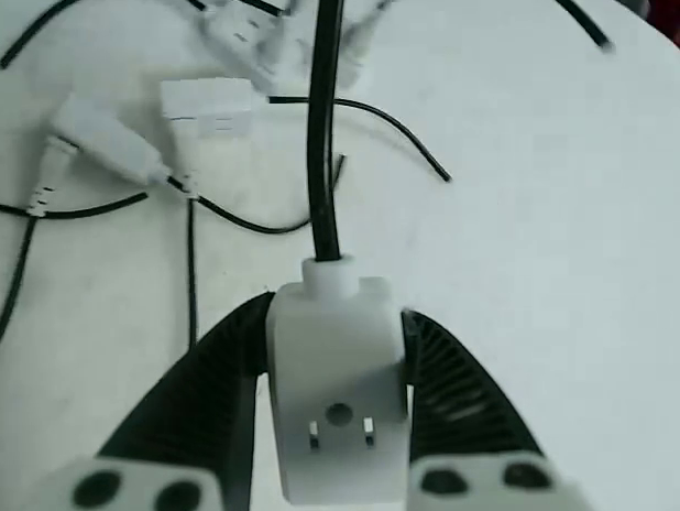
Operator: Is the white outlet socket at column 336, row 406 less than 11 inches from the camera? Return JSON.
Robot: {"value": true}
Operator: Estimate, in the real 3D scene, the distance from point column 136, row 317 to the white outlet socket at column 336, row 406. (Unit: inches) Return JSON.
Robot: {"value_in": 6.7}
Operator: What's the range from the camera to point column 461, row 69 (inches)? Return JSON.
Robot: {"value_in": 13.1}
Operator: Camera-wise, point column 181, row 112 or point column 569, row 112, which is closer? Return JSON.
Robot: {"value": "point column 181, row 112"}
